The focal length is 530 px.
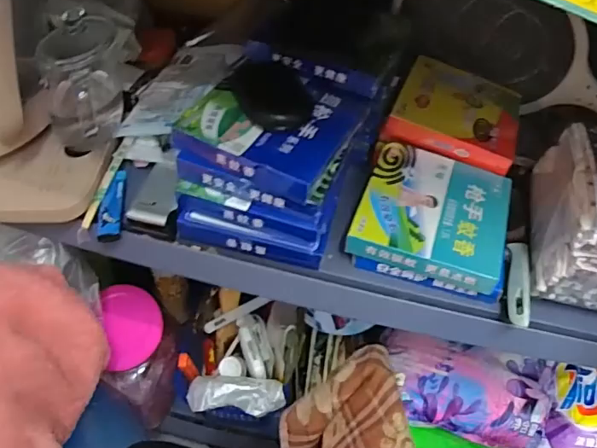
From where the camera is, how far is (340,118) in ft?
1.568

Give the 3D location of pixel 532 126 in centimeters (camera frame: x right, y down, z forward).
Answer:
(30.5, -13.7, 65.0)

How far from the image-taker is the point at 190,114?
0.456 m

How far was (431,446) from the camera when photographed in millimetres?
643

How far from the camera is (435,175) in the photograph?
0.506 meters

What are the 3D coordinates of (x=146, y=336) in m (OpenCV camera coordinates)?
(-0.196, 0.126, 0.625)

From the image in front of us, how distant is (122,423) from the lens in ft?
1.804

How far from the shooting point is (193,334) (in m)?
0.729

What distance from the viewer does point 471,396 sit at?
0.615 metres

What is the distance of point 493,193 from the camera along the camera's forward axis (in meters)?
0.492

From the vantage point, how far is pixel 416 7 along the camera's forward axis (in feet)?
1.967
